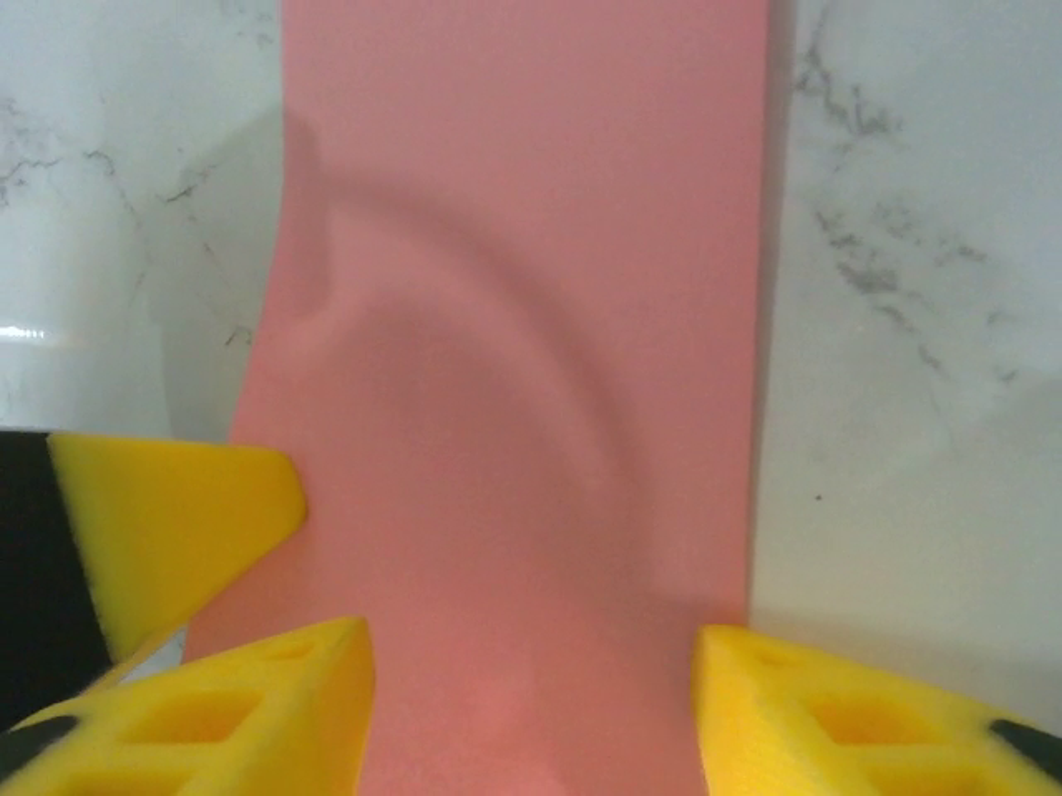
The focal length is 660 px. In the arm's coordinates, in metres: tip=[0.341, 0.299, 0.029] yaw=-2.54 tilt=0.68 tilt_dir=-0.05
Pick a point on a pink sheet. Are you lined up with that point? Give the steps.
Pink sheet: at (503, 360)
Where the gripper would land if it went straight down: (582, 625)
Error right in the image: about -0.015 m
Error up in the image: about 0.043 m
Image right, in the arm's axes = (cos(yaw), sin(yaw)) = (cos(-2.54), sin(-2.54)) = (-0.824, -0.566)
Image up, in the arm's axes = (-sin(yaw), cos(yaw)) = (0.566, -0.824)
Move = error right * image right + error up * image up = -0.015 * (-0.824, -0.566) + 0.043 * (0.566, -0.824) = (0.037, -0.027) m
New position = tip + move = (0.341, 0.299) + (0.037, -0.027) = (0.378, 0.272) m
Length of the move = sqrt(0.037^2 + (-0.027)^2) = 0.046 m
Lined up (within 0.02 m)? 0.046 >= 0.02, so no
